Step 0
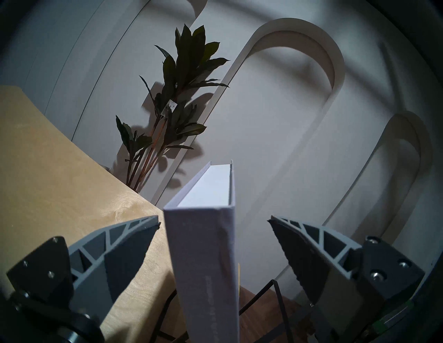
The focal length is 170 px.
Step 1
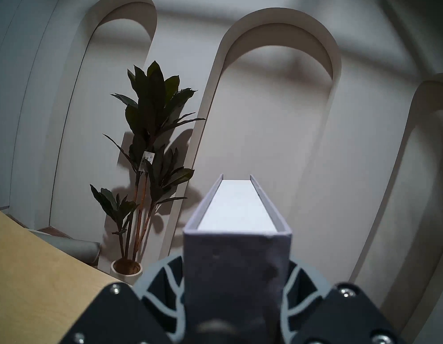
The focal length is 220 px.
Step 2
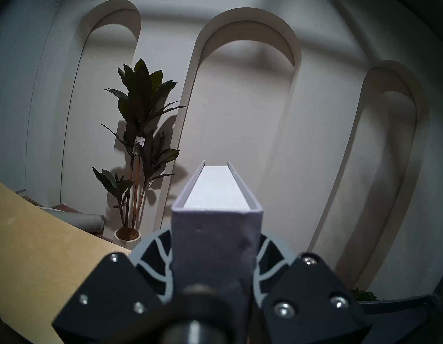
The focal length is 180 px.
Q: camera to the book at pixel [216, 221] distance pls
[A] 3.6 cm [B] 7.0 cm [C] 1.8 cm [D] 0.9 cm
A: B
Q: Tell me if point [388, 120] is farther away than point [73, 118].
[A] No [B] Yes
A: A
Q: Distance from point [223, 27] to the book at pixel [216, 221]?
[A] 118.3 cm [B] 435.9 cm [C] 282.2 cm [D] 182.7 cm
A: D
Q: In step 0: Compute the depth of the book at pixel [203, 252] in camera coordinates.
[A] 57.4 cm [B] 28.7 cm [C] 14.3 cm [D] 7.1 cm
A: D
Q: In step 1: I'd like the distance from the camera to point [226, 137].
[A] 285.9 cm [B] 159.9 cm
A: B
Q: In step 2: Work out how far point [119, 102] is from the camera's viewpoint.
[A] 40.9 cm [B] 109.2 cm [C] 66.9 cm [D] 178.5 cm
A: B
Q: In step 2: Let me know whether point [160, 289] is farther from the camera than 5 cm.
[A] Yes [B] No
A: A
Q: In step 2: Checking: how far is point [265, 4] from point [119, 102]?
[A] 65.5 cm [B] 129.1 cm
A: B
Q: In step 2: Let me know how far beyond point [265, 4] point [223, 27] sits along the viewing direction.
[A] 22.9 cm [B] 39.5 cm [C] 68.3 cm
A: A
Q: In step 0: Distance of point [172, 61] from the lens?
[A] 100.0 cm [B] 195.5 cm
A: A
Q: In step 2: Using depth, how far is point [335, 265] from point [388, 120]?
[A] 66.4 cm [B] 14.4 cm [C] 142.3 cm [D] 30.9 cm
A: C
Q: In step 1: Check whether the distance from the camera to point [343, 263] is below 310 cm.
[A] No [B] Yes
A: B
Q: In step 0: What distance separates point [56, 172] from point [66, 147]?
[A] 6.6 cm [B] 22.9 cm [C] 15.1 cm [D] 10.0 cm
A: C
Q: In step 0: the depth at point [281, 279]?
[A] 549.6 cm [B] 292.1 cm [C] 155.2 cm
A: C
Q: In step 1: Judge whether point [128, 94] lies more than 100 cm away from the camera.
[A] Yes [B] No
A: A
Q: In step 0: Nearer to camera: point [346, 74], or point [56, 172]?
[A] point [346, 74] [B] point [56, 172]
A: B
